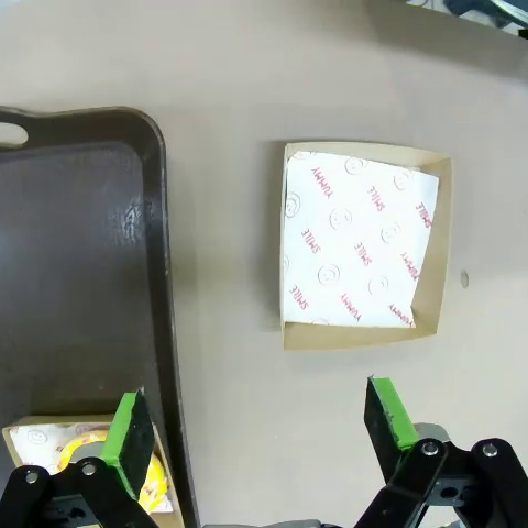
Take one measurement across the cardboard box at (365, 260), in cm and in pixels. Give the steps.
True size ≈ 15.6 cm
Edge pixels: (364, 345), (367, 143)
Apparent size = sqrt((367 - 364)^2 + (345 - 143)^2) = 202 px
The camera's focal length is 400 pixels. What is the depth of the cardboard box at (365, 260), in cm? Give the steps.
Depth = focal length * true size / apparent size = 400 * 15.6 / 202 = 30.9 cm
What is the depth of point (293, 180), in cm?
27.7
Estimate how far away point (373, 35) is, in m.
0.27
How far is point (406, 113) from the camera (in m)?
0.29
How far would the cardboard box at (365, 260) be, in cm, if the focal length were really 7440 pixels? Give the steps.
Depth = focal length * true size / apparent size = 7440 * 15.6 / 202 = 574.6 cm
